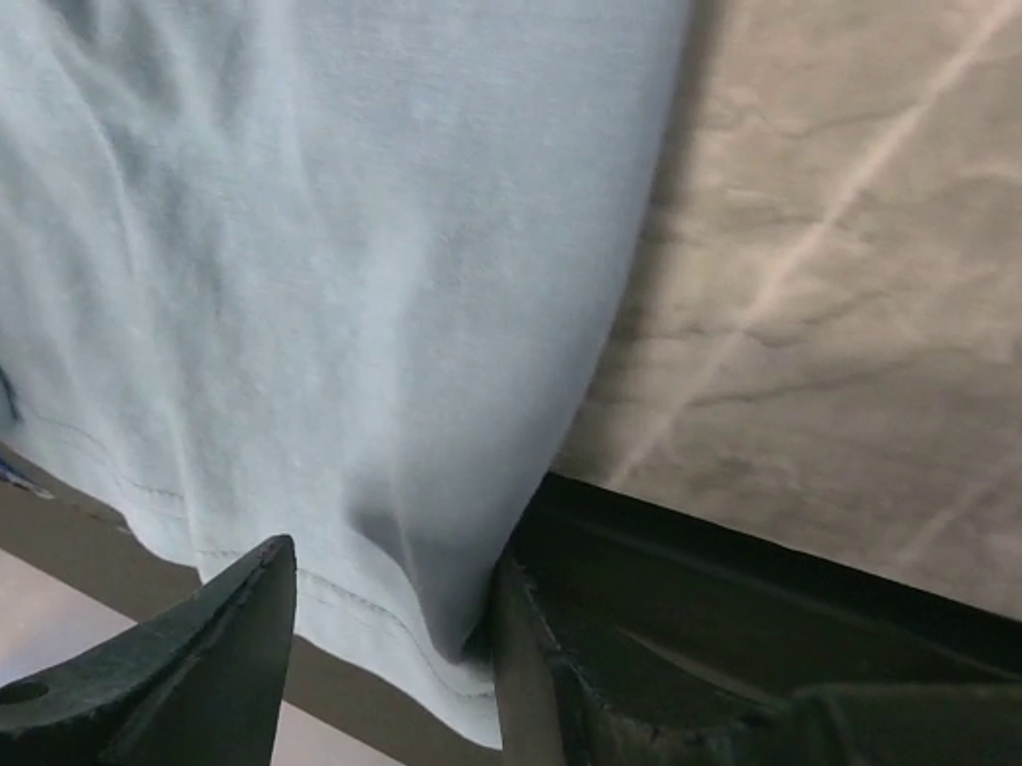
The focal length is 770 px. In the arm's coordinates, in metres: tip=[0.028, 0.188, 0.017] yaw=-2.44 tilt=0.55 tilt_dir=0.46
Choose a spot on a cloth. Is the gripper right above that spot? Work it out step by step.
Cloth: pixel (270, 266)
Where the gripper would land: (390, 554)
Offset right in the picture ~ -0.028 m
Offset up in the picture ~ 0.050 m
Picture right, in the arm's axes = (cos(yaw), sin(yaw)) = (cos(-2.44), sin(-2.44)) = (-0.764, -0.645)
Picture up, in the arm's axes = (-sin(yaw), cos(yaw)) = (0.645, -0.764)
Move = offset right * picture right + offset up * picture up = -0.028 * (-0.764, -0.645) + 0.050 * (0.645, -0.764) = (0.054, -0.020) m
New position = tip + move = (0.028, 0.188) + (0.054, -0.020) = (0.082, 0.168) m
Distance to move = sqrt(0.054**2 + (-0.020)**2) = 0.058 m
Lined up (within 0.02 m)? 0.058 >= 0.02, so no
